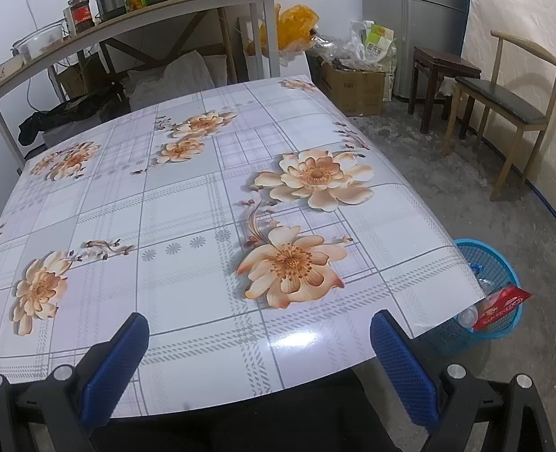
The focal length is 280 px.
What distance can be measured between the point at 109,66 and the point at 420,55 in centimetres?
199.4

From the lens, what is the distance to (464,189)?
3.321 ft

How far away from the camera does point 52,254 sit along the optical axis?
25.3cm

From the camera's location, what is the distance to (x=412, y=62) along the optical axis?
4.471 ft

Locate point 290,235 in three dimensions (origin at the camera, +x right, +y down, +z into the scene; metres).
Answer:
(0.011, 0.009, 0.251)

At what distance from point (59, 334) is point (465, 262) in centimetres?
39.0

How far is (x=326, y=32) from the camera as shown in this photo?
1.761 metres

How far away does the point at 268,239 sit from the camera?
0.817 feet

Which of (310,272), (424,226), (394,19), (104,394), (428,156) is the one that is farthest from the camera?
(394,19)

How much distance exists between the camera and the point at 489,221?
0.874 metres

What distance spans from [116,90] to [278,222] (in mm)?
1257

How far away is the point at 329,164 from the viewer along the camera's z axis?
1.057ft

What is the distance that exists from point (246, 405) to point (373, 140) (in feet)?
4.400

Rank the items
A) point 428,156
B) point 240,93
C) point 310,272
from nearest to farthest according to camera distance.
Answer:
point 310,272, point 240,93, point 428,156

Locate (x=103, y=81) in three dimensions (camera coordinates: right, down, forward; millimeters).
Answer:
(-1132, -984, 1396)

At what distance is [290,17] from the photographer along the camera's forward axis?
4.738ft

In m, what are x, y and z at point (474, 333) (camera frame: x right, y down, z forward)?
(0.384, 0.198, 0.409)

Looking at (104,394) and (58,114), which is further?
(58,114)

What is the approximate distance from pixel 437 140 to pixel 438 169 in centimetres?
30.0

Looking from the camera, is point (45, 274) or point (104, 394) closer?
point (104, 394)

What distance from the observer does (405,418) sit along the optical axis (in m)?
0.480

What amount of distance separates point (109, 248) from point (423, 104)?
1887 millimetres
